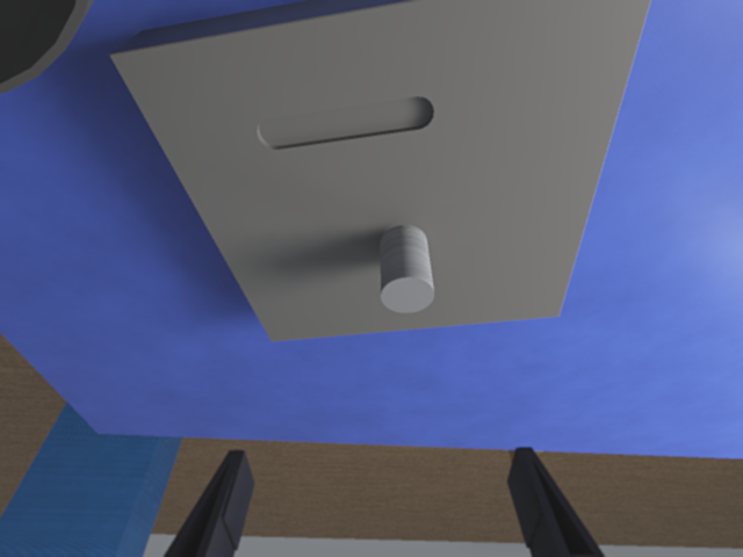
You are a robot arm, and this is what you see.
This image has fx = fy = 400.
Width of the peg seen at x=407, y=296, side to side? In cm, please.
2.8

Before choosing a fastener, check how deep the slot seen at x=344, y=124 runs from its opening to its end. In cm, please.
0.4

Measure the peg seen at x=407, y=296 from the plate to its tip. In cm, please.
4.3

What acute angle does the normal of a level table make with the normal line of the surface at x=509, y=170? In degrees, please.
0

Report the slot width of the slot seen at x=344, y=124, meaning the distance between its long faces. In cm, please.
1.6

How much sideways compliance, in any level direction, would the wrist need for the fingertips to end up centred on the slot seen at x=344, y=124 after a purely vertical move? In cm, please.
3.3

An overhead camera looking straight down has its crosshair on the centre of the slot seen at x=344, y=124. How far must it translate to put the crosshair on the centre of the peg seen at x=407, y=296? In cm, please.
8.1

